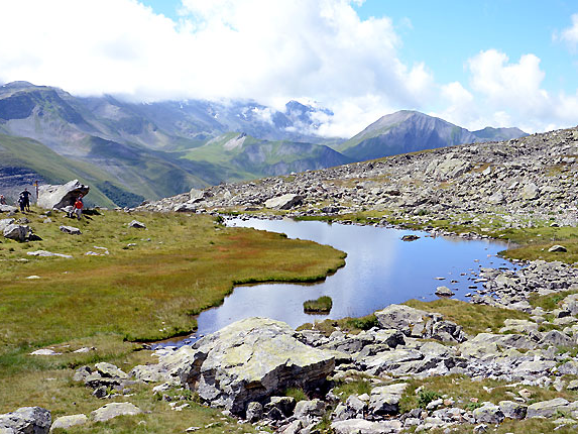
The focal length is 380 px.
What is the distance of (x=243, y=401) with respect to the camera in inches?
776

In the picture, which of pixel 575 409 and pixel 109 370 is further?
pixel 109 370

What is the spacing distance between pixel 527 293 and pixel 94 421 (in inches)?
1858

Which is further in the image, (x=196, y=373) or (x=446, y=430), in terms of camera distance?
(x=196, y=373)

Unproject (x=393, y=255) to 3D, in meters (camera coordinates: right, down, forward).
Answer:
(20.98, 7.80, 75.45)

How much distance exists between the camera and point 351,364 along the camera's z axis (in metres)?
24.6

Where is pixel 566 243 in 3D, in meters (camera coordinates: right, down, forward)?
(49.90, 4.85, 67.18)

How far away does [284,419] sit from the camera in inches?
725

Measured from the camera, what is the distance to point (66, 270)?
182 ft

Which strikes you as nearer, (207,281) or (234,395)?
(234,395)

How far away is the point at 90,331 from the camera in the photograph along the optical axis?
36682 mm

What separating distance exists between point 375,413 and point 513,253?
6339cm

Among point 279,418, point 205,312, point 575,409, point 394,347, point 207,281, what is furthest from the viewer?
point 207,281

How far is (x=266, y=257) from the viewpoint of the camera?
238ft

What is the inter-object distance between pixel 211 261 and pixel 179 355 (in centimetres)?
3906

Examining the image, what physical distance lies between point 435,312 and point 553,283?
20.2 m

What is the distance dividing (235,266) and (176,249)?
17994 millimetres

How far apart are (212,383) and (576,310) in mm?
32256

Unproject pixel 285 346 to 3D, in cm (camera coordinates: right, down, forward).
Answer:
(-17, 757, 2218)

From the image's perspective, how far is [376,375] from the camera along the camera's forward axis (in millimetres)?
23074

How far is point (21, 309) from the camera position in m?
38.9

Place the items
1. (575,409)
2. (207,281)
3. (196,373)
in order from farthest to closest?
(207,281) > (196,373) > (575,409)

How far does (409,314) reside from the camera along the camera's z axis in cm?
3712
